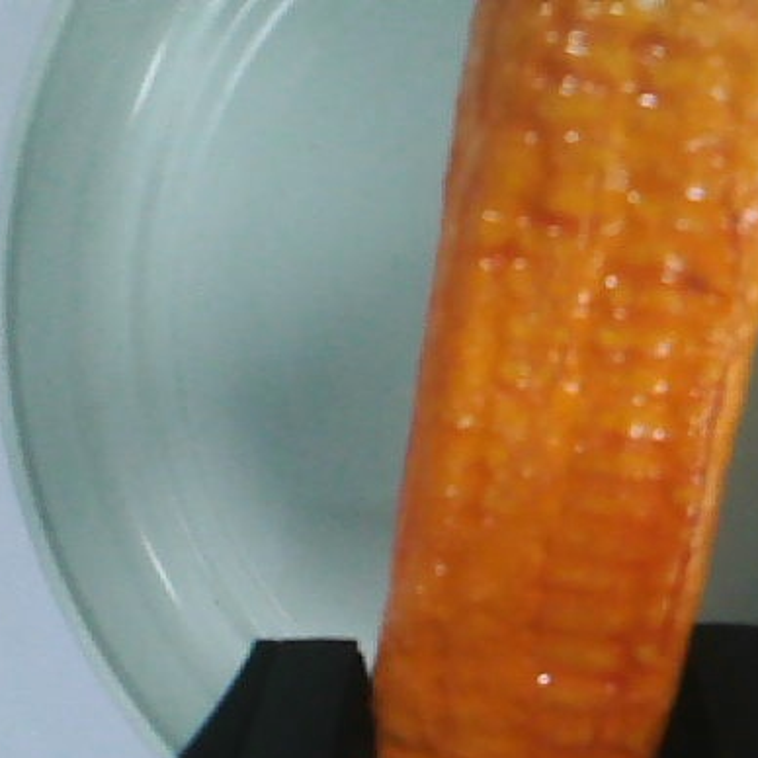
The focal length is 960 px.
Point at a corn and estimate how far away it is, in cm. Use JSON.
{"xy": [610, 196], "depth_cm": 9.7}
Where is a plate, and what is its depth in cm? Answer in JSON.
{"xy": [223, 215], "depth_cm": 17.9}
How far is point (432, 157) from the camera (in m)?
0.17
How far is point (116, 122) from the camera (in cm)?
17.3
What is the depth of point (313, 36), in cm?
17.1
